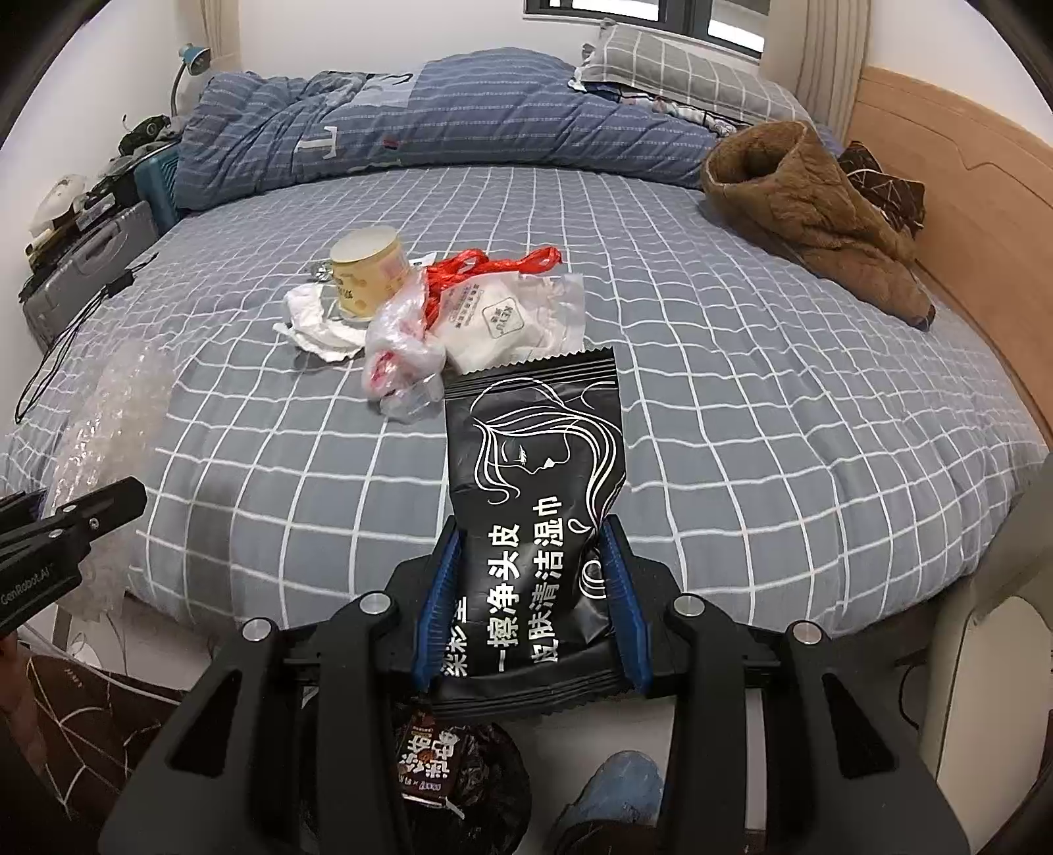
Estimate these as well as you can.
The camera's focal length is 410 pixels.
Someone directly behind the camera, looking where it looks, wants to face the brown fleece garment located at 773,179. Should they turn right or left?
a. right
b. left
a. right
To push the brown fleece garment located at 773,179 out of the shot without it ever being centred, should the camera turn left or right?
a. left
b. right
a. left
